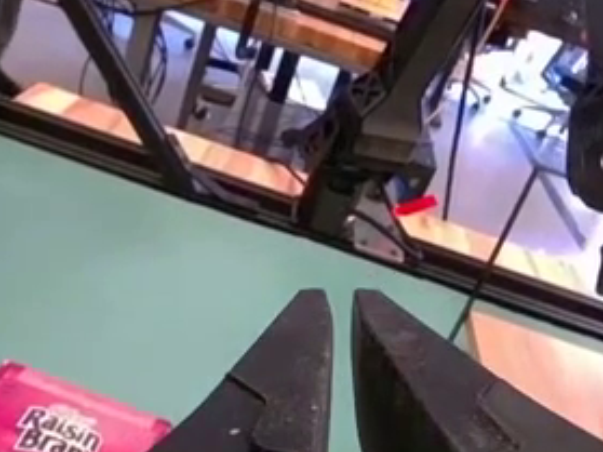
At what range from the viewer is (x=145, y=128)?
0.655 metres

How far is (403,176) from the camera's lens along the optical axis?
26.19 inches

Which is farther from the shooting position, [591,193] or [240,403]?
[591,193]

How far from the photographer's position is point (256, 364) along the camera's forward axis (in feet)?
0.261

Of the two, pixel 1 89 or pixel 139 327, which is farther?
pixel 1 89

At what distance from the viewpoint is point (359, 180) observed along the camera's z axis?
0.664m

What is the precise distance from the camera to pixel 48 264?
52.8cm

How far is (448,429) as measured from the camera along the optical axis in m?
0.067

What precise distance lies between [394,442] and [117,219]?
0.558 m

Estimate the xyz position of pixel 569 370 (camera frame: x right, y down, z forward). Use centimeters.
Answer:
(21.1, 11.4, 55.9)

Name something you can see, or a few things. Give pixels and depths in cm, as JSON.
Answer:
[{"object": "pink box", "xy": [65, 429], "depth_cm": 25.7}]

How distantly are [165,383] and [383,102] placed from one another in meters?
0.296

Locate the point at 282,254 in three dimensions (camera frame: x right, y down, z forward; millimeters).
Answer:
(-18, 26, 652)

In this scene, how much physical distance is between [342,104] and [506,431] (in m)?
0.581

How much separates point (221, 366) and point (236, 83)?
2.322 metres

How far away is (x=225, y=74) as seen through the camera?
2.697 m

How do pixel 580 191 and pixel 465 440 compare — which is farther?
pixel 580 191

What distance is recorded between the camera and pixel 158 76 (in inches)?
73.04
